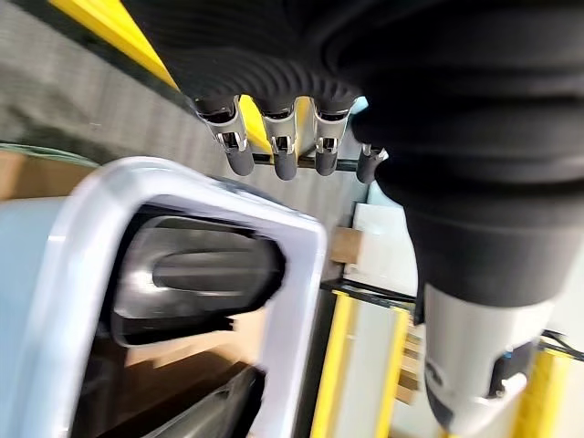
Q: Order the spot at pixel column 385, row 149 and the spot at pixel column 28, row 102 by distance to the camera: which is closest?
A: The spot at pixel column 385, row 149.
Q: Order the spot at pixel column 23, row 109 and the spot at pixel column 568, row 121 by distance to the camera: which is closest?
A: The spot at pixel column 568, row 121.
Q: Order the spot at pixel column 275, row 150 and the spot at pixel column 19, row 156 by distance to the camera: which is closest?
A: The spot at pixel column 275, row 150.
